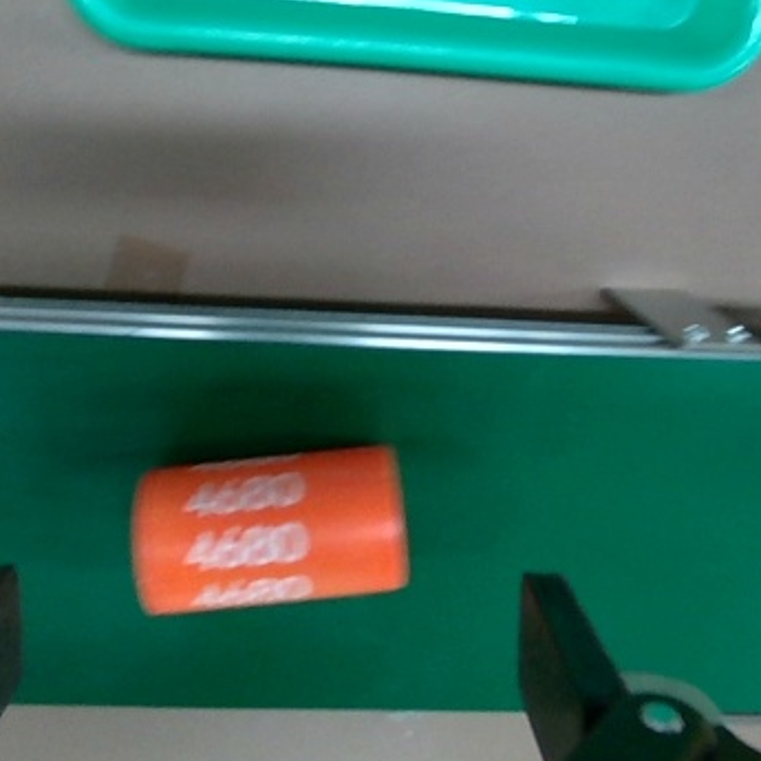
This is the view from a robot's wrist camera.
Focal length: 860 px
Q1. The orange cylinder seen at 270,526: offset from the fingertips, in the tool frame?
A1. Left 0.3 in, down 0.9 in and forward 3.5 in

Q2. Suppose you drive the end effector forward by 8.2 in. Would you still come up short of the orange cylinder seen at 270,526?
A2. No

